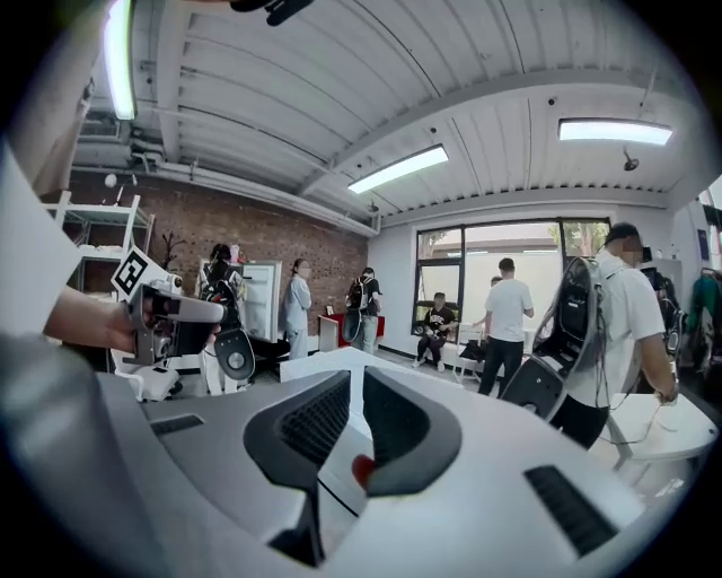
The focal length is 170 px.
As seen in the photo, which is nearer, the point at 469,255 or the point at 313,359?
the point at 313,359

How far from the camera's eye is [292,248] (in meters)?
2.789

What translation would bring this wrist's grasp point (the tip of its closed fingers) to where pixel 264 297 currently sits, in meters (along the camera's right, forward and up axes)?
(-0.953, 1.503, -0.078)

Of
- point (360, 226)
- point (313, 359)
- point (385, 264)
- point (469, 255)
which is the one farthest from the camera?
point (385, 264)

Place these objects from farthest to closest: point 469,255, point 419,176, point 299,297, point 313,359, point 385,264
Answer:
point 385,264
point 469,255
point 419,176
point 299,297
point 313,359

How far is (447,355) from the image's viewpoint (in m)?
2.613

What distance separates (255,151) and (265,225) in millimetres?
1085

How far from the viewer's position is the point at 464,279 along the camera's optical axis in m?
2.848

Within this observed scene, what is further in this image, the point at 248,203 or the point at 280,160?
the point at 248,203

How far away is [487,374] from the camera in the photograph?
1.555 meters

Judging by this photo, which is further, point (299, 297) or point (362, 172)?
point (362, 172)

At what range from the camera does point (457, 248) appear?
2.973 m

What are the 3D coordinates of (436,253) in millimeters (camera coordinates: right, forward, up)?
(1544, 3289, 630)

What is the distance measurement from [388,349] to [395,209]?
3.003 meters

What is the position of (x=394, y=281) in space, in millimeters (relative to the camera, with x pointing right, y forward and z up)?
(748, 3677, 63)

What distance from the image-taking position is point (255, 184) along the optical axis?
1.900 meters

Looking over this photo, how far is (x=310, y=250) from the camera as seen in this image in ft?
9.967

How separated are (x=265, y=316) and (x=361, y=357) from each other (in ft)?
4.493

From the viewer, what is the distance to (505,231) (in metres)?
2.360

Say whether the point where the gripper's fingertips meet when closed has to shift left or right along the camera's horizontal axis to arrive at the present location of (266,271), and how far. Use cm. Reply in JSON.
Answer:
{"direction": "left", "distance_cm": 93.7}

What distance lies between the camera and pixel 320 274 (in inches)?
126.51

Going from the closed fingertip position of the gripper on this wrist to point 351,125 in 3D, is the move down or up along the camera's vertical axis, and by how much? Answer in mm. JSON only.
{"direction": "up", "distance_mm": 1681}

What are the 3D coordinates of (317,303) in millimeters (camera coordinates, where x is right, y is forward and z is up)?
(-793, 3180, -350)

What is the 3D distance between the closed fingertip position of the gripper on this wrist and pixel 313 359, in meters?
0.509

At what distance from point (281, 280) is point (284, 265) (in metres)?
0.248

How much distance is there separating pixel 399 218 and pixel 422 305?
6.178 feet

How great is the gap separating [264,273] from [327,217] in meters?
1.785
